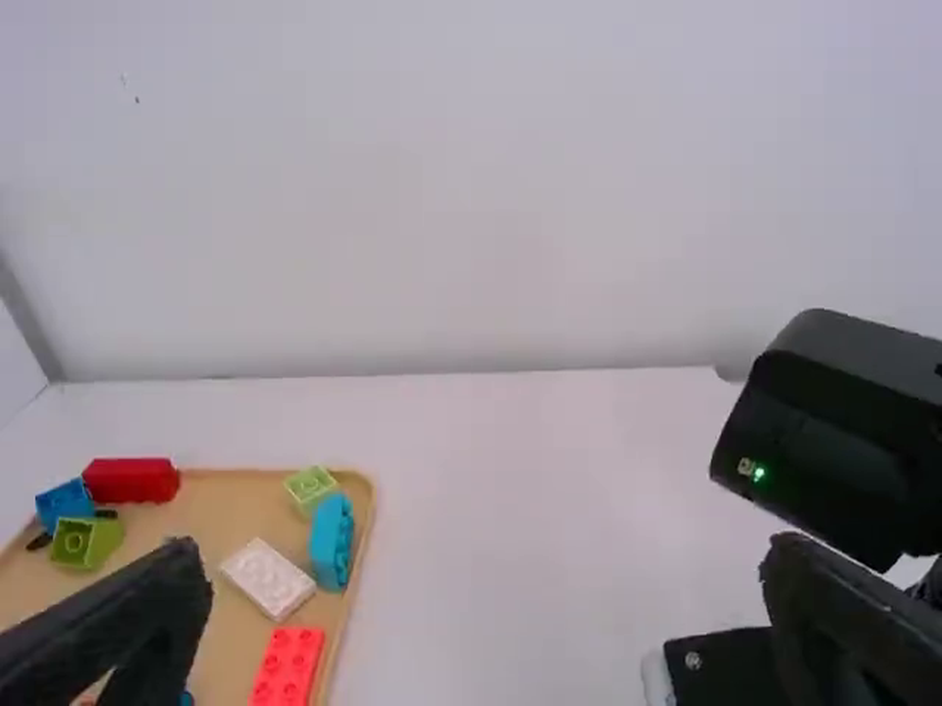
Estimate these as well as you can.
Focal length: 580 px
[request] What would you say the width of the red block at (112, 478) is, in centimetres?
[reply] The red block at (112, 478): about 3.5cm.
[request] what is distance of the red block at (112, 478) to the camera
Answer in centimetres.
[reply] Close to 45.3cm.
